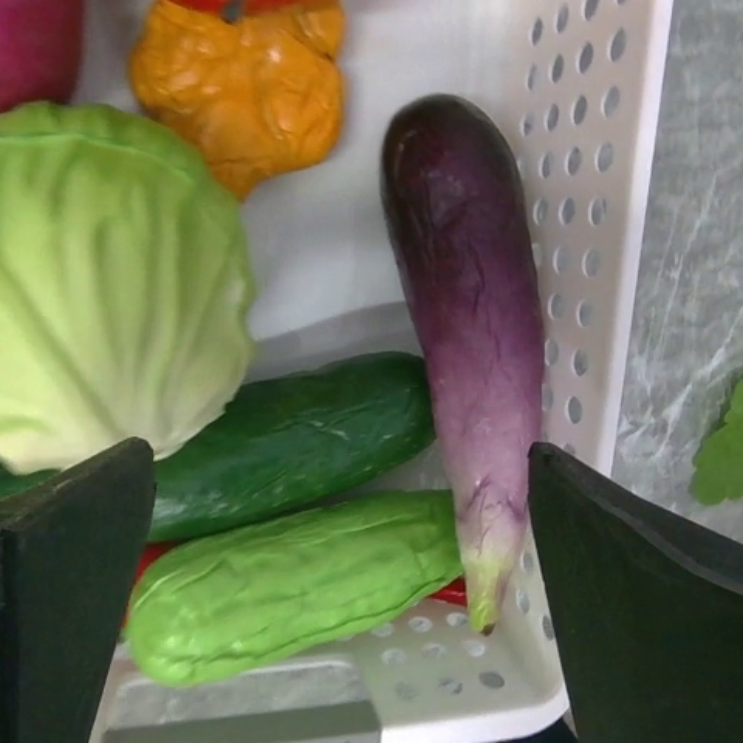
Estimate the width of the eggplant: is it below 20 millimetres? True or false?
False.
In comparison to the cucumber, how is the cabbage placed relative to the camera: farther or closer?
closer
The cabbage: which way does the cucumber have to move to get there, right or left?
left
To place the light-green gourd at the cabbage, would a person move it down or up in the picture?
up
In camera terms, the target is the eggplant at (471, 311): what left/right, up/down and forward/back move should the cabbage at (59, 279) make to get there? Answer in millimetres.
99 right; 2 down; 58 forward
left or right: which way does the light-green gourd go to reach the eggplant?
right
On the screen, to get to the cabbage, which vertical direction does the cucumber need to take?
up
